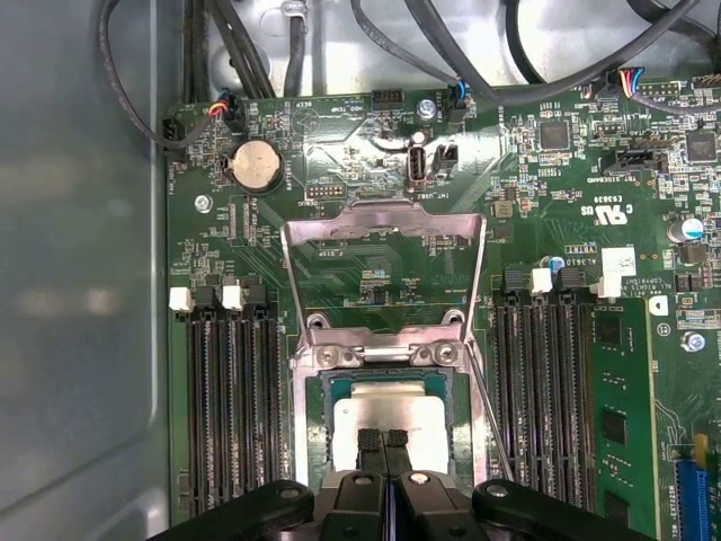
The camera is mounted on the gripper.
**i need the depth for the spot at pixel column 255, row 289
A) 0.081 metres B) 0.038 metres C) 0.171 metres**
C

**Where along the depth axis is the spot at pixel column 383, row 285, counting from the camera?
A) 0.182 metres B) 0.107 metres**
A

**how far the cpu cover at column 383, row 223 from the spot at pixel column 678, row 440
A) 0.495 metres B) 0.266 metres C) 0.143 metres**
C

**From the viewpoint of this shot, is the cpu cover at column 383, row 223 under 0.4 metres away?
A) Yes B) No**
A

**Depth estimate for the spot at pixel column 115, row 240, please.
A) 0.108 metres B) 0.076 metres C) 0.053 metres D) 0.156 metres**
D

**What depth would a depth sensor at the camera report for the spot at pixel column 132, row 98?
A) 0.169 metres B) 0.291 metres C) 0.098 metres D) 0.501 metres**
A

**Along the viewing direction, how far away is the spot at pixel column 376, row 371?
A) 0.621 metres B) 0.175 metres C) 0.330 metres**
B

